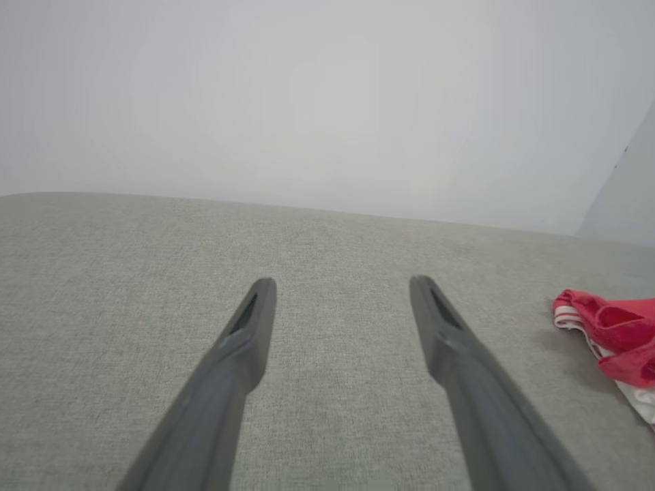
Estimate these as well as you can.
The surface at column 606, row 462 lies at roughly 7.7 inches from the camera.
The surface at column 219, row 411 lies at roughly 2.6 inches from the camera.
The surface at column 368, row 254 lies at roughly 13.6 inches from the camera.
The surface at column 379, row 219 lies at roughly 16.9 inches from the camera.
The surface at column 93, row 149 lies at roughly 20.4 inches from the camera.
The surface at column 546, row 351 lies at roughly 10.1 inches from the camera.
